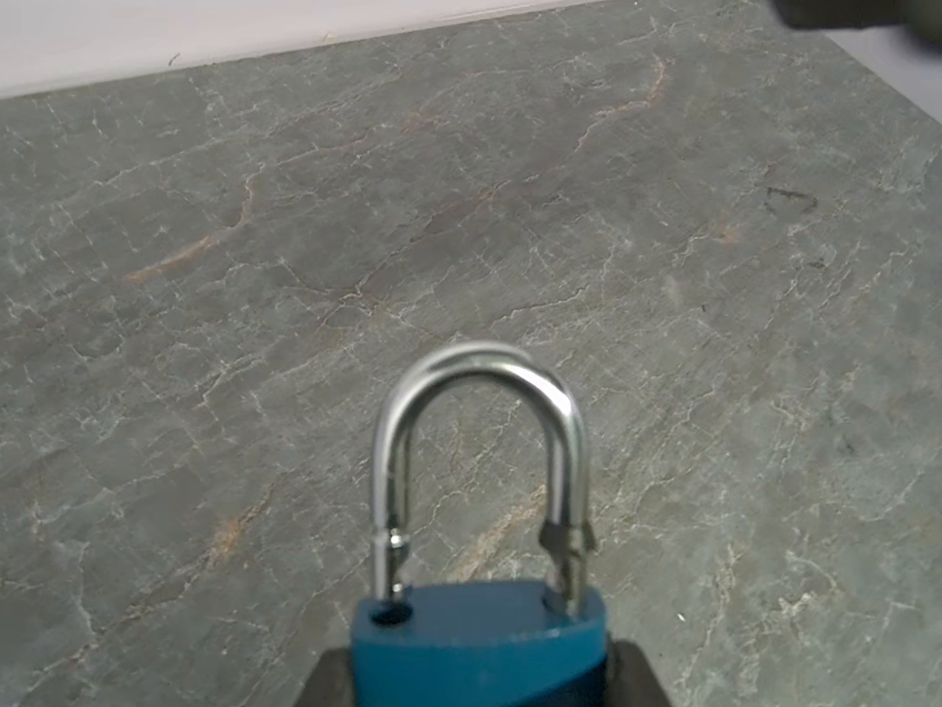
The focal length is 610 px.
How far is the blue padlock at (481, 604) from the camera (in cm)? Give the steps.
Physical size ≈ 3.6 cm
Opposite edges: (359, 604), (603, 604)
Size in the image = 603 - 359 = 244 px
Depth = focal length × physical size / size in the image = 610 × 3.6 / 244 = 9.0 cm
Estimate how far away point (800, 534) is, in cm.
32.4
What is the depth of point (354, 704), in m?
0.084
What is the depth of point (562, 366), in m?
0.367
